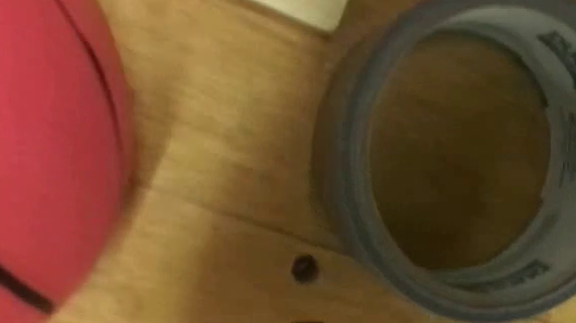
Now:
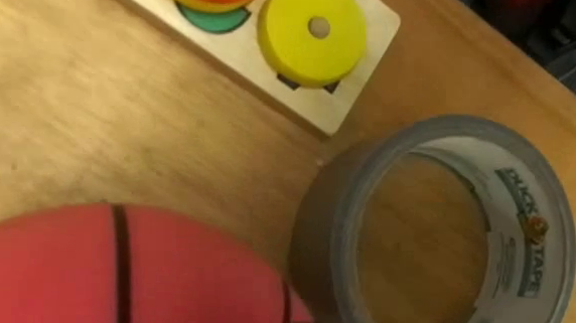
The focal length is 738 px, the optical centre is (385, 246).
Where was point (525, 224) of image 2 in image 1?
out of view
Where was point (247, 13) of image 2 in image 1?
out of view
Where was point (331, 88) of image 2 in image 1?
out of view
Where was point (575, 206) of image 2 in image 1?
out of view
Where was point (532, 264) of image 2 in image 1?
out of view
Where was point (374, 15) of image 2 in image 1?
out of view
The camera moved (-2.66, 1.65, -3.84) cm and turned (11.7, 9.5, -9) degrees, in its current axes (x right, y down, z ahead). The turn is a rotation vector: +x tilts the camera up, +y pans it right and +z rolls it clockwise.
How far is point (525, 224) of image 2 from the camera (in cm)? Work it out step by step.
In image 1: out of view, so can't triangulate
Depth ≈ 27.0 cm
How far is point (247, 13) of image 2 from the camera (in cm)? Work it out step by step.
In image 1: out of view, so can't triangulate
Depth ≈ 24.8 cm
